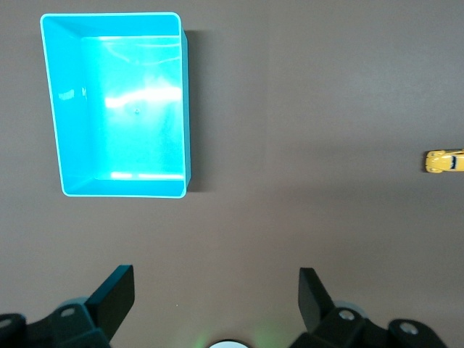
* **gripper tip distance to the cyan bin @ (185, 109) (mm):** 428
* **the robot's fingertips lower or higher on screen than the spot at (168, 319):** higher
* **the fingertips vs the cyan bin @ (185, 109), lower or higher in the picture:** lower
